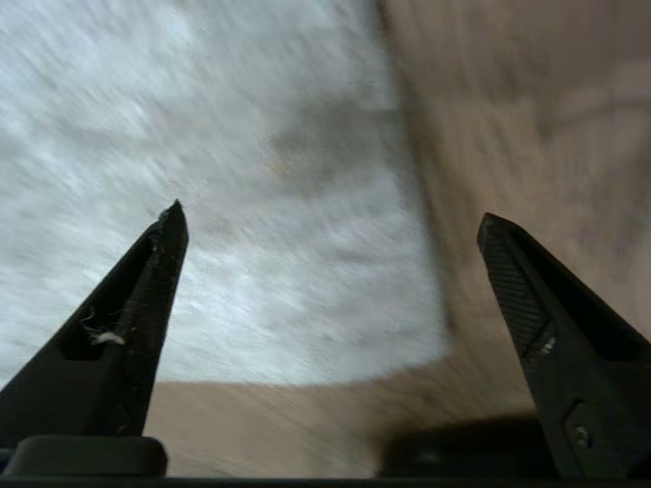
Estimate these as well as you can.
Comparing the floor near x=576, y=135 and the spot at pixel x=9, y=301, the more distant object is the spot at pixel x=9, y=301.
The spot at pixel x=590, y=104 lies at roughly 18.7 cm from the camera.
The actual distance between the rug near x=134, y=135 and the spot at pixel x=204, y=308 is close to 14.1 cm.
Between the rug near x=134, y=135 and the spot at pixel x=346, y=319, the more distant from the lens is the spot at pixel x=346, y=319.
Looking through the camera, the spot at pixel x=272, y=94 is about 16.9 cm away.
When the spot at pixel x=229, y=118 and the spot at pixel x=204, y=308 are compared by distance to the camera, the closer is the spot at pixel x=229, y=118.
Between the spot at pixel x=9, y=301 and the floor near x=576, y=135, the distance is 34.7 cm.
The distance from the spot at pixel x=272, y=94 to the spot at pixel x=183, y=51 is 3.6 cm.
